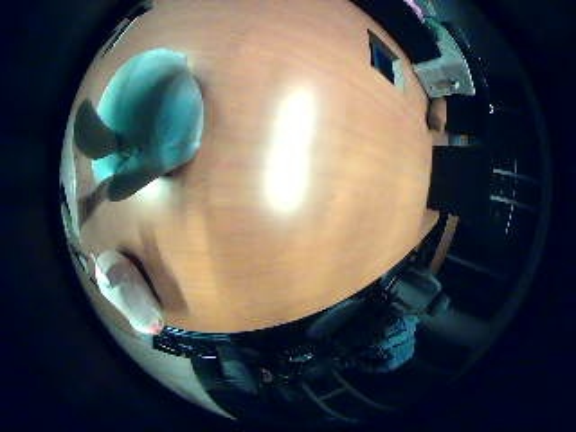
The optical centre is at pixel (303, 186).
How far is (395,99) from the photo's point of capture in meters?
0.252

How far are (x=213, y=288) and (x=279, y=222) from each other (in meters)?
0.149

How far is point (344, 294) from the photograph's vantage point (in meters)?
0.281

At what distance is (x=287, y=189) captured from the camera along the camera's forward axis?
6.63 inches

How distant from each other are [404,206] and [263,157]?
391 millimetres

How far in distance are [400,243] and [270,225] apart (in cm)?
44.8

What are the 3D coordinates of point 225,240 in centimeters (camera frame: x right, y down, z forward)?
(-9.7, 6.8, 14.3)

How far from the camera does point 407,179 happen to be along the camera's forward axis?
0.319 metres

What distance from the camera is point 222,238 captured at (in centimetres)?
14.0

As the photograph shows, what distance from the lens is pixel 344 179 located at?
0.685 feet

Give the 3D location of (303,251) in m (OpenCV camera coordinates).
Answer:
(-0.003, 0.103, 0.196)

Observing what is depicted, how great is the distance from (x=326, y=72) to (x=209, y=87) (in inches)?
6.38

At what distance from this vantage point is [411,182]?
0.334 meters

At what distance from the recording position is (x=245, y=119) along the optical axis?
0.133 m

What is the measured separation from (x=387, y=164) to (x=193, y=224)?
0.347 metres

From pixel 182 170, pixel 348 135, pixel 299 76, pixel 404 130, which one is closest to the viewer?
pixel 182 170

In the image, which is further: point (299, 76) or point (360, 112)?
point (360, 112)

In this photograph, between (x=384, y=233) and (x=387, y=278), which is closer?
(x=384, y=233)

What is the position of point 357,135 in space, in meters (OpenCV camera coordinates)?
(0.086, -0.081, 0.208)

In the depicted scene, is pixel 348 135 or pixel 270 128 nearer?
pixel 270 128

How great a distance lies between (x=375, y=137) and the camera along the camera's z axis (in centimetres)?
23.0

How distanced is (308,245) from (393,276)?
147.7 centimetres

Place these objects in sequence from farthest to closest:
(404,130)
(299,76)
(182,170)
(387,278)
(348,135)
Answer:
(387,278), (404,130), (348,135), (299,76), (182,170)
